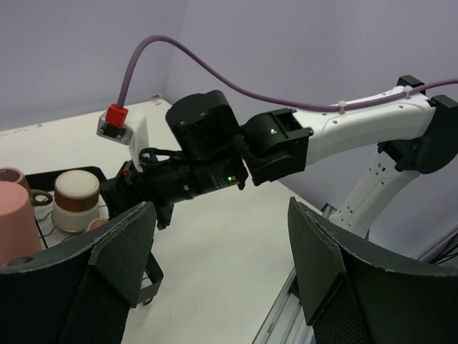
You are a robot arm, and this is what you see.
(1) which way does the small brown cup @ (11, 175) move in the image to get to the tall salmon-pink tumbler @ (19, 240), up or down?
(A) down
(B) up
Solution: (A) down
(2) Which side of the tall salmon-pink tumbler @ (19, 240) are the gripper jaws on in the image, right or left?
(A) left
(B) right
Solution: (B) right
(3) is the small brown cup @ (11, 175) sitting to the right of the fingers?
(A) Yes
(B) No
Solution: (B) No
